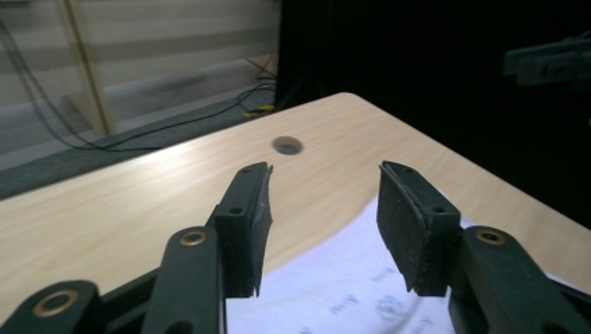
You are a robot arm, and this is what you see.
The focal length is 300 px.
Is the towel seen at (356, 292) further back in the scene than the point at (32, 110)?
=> no
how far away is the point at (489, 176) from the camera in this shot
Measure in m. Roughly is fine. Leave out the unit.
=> 0.50
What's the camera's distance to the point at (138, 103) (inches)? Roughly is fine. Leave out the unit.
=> 63
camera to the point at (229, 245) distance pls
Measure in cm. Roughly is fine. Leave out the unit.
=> 7
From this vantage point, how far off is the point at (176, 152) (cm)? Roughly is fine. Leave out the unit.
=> 42
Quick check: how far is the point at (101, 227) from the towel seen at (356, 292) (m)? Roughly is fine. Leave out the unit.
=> 0.27
